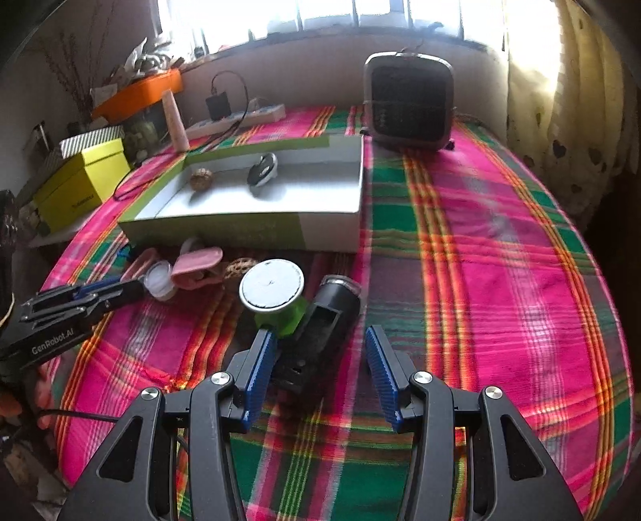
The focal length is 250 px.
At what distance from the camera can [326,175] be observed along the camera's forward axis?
0.249 m

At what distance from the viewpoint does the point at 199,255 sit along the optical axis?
15.9 cm

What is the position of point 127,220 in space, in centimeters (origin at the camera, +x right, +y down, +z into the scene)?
(-20.7, -5.3, 20.5)

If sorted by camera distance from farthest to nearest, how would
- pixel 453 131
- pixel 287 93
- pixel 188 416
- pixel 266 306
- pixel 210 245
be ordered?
pixel 287 93 → pixel 453 131 → pixel 210 245 → pixel 266 306 → pixel 188 416

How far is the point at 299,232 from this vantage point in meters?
0.165

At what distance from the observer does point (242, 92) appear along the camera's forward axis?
0.533 m

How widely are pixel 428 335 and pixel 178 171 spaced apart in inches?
13.31

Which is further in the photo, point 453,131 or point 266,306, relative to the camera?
point 453,131

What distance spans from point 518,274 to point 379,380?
0.472 ft

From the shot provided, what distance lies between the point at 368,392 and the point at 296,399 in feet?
0.119

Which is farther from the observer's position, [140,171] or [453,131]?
[140,171]

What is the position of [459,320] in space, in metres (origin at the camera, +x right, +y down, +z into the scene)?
(0.085, 0.031, 0.129)

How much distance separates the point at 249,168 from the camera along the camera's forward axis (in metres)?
0.286

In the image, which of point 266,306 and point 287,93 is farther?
point 287,93

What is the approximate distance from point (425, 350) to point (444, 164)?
24.1cm

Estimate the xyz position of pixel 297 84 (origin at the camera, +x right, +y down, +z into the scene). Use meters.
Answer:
(-0.054, -0.479, 0.510)

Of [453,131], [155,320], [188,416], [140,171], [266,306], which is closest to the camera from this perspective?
[188,416]

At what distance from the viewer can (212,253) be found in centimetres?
15.8

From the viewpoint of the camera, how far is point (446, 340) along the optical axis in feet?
0.403

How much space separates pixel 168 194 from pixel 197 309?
7.79 inches

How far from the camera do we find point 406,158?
0.888 feet

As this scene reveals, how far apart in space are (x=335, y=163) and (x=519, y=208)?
0.215 metres

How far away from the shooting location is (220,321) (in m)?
0.149
